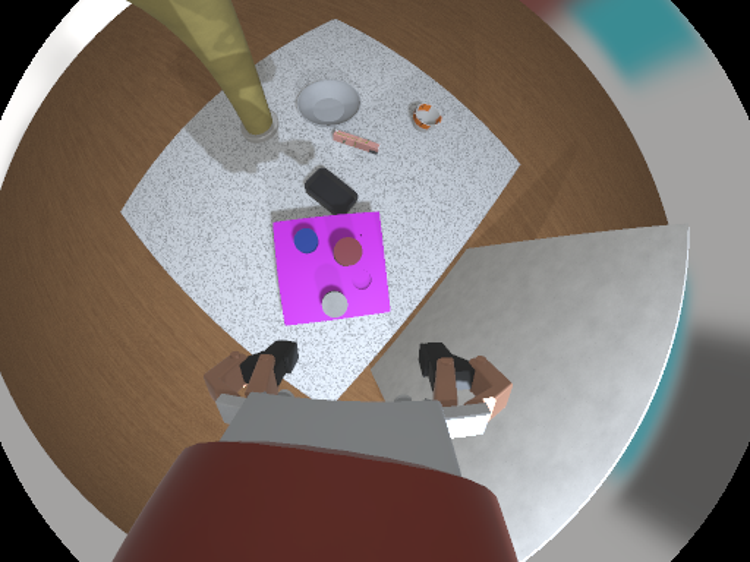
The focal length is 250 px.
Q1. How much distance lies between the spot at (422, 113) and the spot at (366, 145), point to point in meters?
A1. 0.187

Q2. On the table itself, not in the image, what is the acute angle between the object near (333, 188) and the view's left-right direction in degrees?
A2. 39

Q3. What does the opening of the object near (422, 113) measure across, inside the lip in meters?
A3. 0.063

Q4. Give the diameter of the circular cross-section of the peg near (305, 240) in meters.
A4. 0.042

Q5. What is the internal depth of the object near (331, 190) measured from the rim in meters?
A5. 0.027

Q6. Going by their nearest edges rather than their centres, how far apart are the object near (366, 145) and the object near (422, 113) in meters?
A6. 0.111

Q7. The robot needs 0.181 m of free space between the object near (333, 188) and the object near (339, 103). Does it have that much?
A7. No.

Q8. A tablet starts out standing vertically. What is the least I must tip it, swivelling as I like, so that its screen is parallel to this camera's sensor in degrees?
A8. 79

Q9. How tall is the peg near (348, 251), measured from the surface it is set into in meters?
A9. 0.046

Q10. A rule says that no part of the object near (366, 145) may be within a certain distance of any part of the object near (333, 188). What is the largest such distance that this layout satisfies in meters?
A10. 0.085

